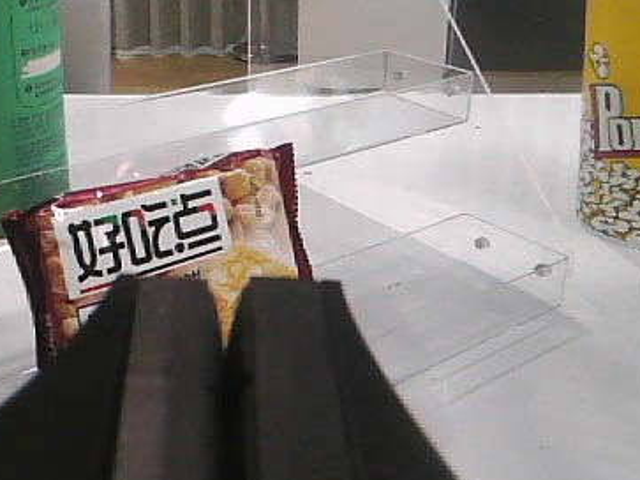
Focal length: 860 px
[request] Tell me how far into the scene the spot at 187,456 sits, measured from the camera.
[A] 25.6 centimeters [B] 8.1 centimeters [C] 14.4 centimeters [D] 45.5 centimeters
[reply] [B]
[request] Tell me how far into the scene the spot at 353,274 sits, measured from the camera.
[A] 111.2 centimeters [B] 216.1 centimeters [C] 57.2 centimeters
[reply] [C]
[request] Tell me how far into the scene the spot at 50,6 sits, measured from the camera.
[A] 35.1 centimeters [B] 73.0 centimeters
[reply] [A]
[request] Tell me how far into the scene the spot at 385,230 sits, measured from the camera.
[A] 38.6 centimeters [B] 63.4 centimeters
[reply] [B]
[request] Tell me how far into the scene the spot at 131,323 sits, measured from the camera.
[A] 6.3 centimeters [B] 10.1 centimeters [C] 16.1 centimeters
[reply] [B]
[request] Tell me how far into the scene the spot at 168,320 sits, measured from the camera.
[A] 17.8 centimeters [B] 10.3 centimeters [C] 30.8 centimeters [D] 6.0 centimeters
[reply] [B]
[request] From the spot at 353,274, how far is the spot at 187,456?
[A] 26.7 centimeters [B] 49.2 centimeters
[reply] [B]
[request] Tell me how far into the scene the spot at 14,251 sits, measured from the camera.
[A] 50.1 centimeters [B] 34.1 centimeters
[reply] [B]
